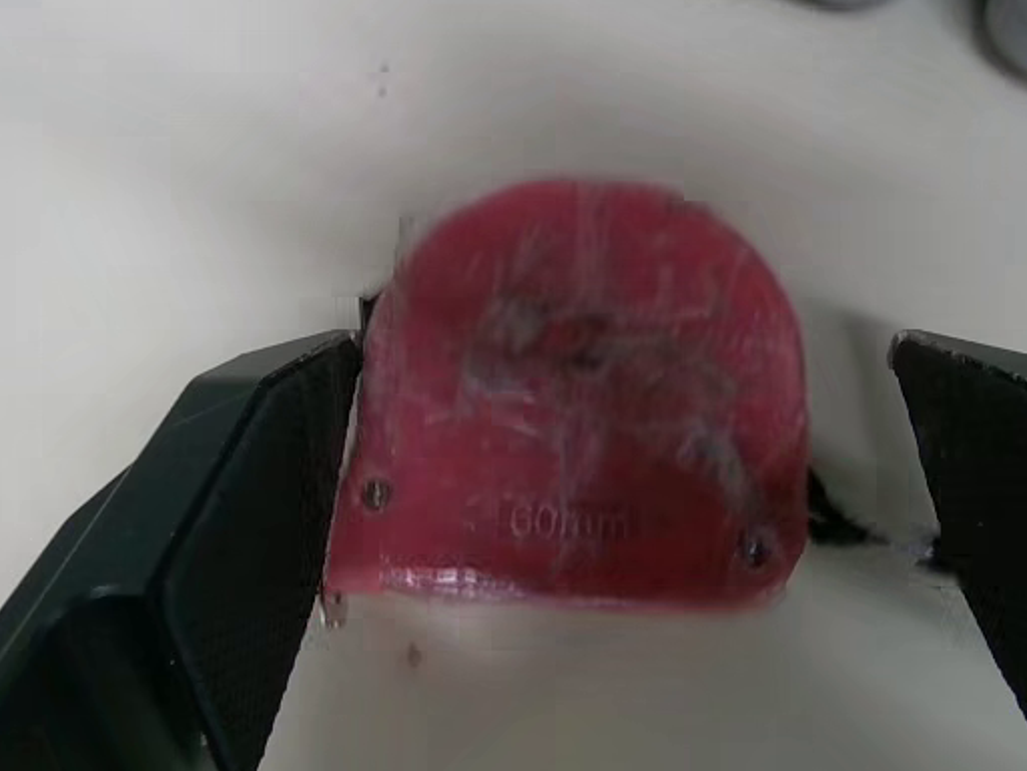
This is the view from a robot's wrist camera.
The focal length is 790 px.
**10 centimetres wide hole, the red tape measure pass or not**
yep

**What depth would a depth sensor at the camera report for the red tape measure? Tell me briefly.**
9.3 centimetres.

